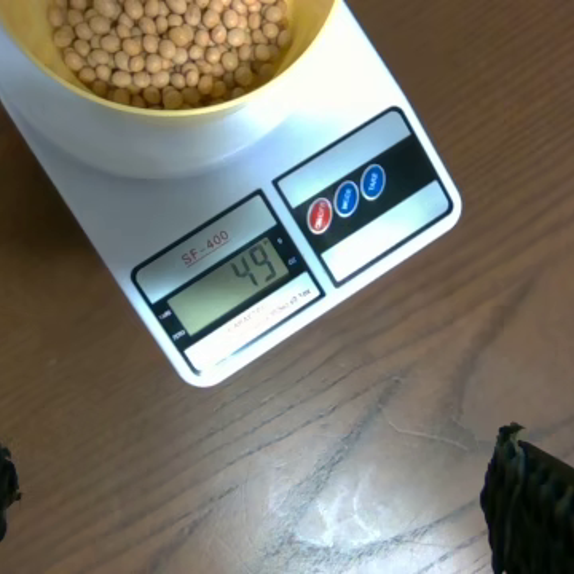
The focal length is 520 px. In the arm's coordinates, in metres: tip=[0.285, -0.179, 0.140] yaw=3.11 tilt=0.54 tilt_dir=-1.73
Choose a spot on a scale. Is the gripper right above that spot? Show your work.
Scale: at (239, 246)
Where the gripper would land: (225, 383)
Error right in the picture ≈ 0.004 m
Error up in the picture ≈ 0.061 m
Picture right, in the arm's axes = (cos(yaw), sin(yaw)) = (cos(3.11), sin(3.11)) = (-1.000, 0.032)
Picture up, in the arm's axes = (-sin(yaw), cos(yaw)) = (-0.032, -1.000)
Move = error right · picture right + error up · picture up = 0.004 · (-1.000, 0.032) + 0.061 · (-0.032, -1.000) = (-0.006, -0.061) m
New position = tip + move = (0.285, -0.179) + (-0.006, -0.061) = (0.279, -0.240) m
Length of the move = √((-0.006)² + (-0.061)²) = 0.061 m
Lined up (within 0.02 m)? 0.061 ≥ 0.02, so no
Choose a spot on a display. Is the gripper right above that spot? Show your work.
Display: at (228, 286)
Where the gripper would land: (225, 383)
Error right in the picture ≈ 0.000 m
Error up in the picture ≈ 0.044 m
Picture right, in the arm's axes = (cos(yaw), sin(yaw)) = (cos(3.11), sin(3.11)) = (-1.000, 0.032)
Picture up, in the arm's axes = (-sin(yaw), cos(yaw)) = (-0.032, -1.000)
Move = error right · picture right + error up · picture up = 0.000 · (-1.000, 0.032) + 0.044 · (-0.032, -1.000) = (-0.001, -0.044) m
New position = tip + move = (0.285, -0.179) + (-0.001, -0.044) = (0.284, -0.223) m
Length of the move = √((-0.001)² + (-0.044)²) = 0.044 m
Lined up (within 0.02 m)? 0.044 ≥ 0.02, so no
